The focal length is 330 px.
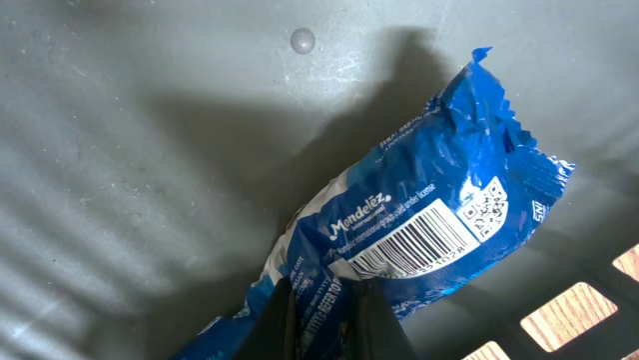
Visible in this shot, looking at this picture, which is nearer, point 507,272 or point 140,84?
point 140,84

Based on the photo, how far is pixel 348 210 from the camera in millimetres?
82

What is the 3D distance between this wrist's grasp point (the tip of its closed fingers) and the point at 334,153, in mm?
43

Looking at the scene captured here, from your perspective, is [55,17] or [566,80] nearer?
[55,17]

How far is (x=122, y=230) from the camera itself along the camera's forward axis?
0.333 feet

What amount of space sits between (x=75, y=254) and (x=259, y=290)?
60mm

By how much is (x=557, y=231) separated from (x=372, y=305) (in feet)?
0.292

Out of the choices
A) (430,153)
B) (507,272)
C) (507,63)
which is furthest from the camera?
(507,272)

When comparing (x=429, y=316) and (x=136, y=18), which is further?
(x=429, y=316)

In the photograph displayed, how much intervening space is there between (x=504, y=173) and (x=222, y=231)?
8.3 centimetres

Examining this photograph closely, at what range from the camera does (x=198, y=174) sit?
99 millimetres

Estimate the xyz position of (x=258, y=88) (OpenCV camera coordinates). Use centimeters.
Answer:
(-1.8, -2.6, 9.2)

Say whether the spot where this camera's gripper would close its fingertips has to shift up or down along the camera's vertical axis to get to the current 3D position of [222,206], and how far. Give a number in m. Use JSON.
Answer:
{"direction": "up", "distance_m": 0.026}

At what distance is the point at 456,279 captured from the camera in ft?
0.266

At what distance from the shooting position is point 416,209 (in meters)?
0.076

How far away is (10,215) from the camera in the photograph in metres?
0.095

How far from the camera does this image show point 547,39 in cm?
9.8

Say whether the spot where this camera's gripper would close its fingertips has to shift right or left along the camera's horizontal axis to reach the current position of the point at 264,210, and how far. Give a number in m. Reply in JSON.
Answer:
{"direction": "left", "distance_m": 0.018}

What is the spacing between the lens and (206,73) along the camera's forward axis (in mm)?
90

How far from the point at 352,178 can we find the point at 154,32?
65 millimetres

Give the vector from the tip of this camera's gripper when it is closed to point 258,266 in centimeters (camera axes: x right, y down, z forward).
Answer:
(-2.1, -0.4, 1.7)

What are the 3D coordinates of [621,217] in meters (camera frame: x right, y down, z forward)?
(0.109, 0.013, 0.116)

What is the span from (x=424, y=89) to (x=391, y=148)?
0.030 metres

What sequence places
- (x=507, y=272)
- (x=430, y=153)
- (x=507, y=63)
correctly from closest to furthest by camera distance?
(x=430, y=153) → (x=507, y=63) → (x=507, y=272)

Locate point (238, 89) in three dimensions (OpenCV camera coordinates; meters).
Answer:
(-0.024, -0.026, 0.092)

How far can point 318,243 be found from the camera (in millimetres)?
85

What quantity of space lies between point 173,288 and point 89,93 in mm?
66
